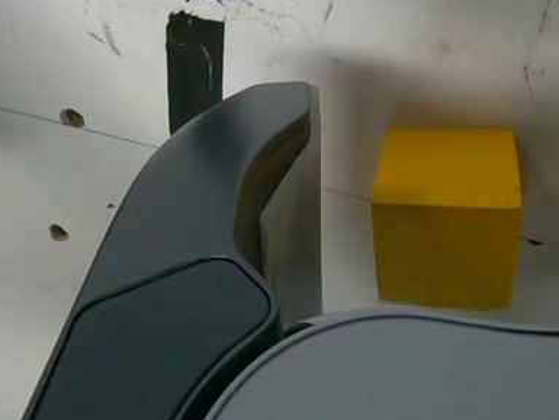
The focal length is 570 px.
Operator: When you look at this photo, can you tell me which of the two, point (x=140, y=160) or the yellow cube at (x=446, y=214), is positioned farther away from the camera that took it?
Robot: Point (x=140, y=160), by depth.
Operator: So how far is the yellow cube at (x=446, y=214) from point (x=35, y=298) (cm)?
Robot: About 23.6cm, straight-line.
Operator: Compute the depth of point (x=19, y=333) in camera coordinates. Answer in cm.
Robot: That's 33.3cm.
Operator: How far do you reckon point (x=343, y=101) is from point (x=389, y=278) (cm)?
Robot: Around 5.8cm, point to point.
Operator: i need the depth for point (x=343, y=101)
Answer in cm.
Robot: Around 18.2cm.
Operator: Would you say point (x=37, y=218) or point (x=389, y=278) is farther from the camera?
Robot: Point (x=37, y=218) is the farther one.
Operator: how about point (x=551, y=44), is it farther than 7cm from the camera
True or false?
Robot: true
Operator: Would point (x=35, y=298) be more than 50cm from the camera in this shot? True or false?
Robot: false
